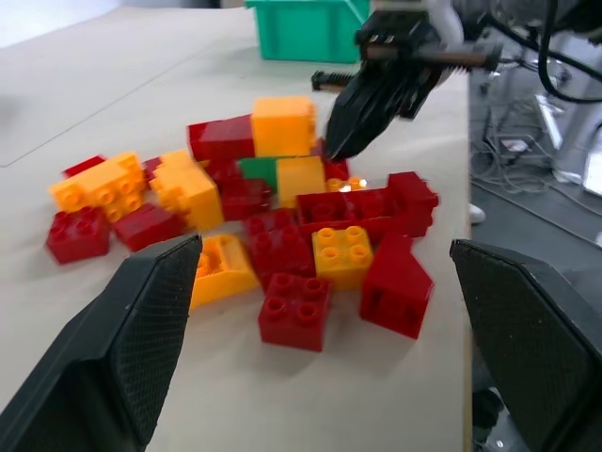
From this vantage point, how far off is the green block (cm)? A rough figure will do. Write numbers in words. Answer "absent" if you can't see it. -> twenty-six centimetres
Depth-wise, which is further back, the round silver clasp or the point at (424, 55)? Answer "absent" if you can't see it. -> absent
